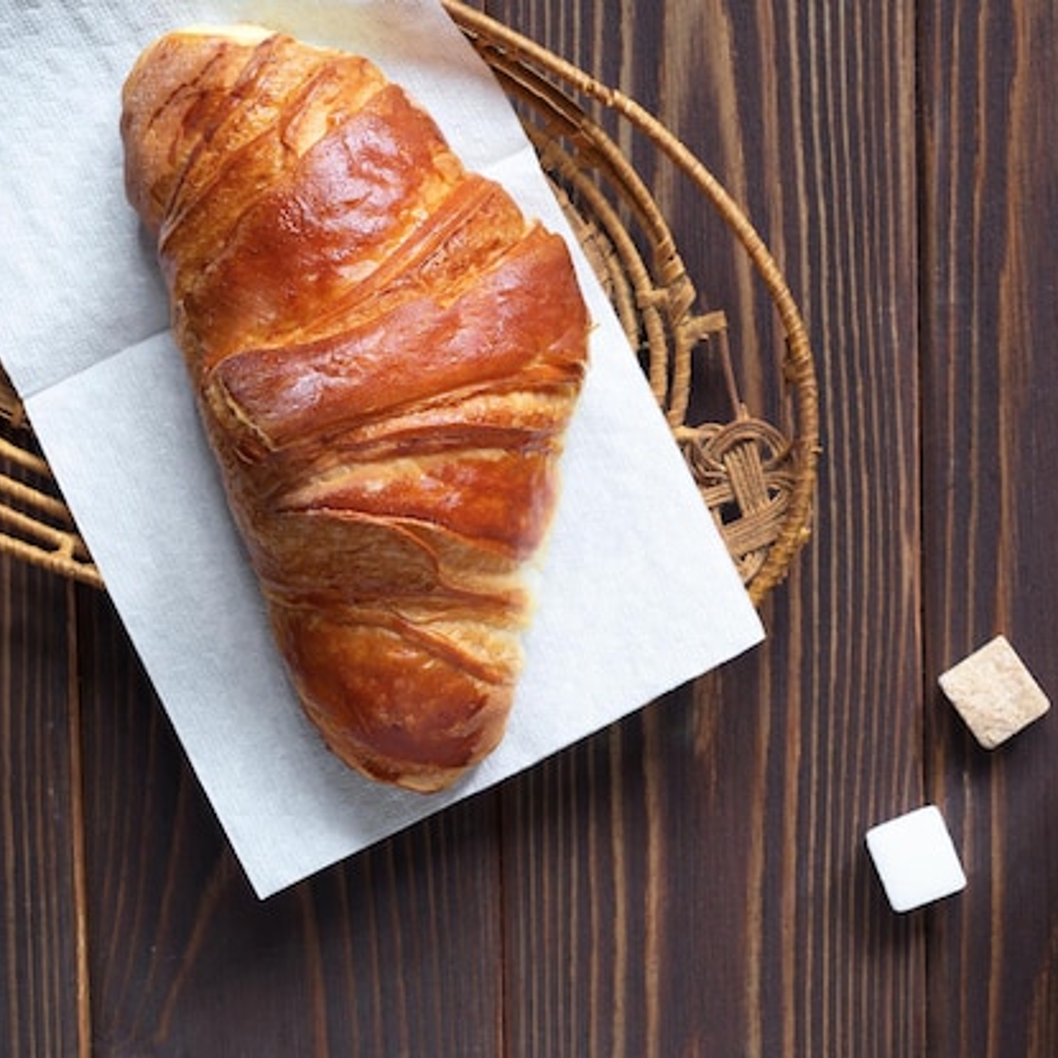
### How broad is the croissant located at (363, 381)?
Around 3.2 inches, I'd say.

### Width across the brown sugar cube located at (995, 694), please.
The brown sugar cube located at (995, 694): about 0.7 inches.

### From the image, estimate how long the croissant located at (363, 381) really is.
Looks like 6.2 inches.

